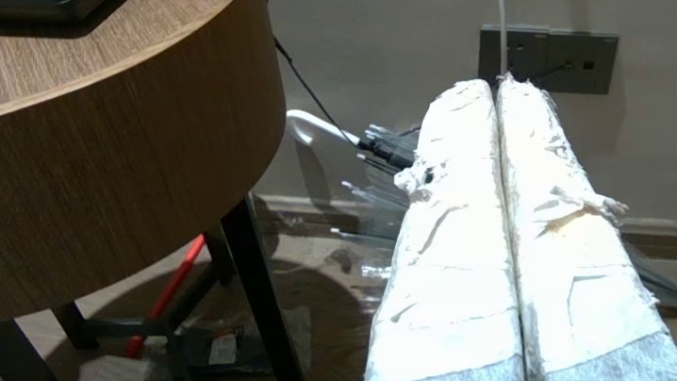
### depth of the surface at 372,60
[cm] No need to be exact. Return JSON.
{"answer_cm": 82}

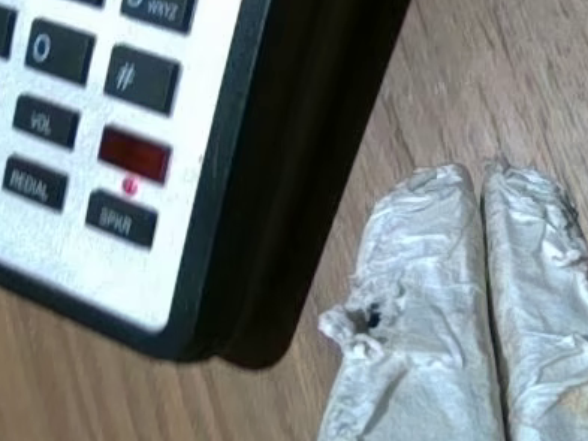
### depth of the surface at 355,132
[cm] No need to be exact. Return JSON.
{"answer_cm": 20}

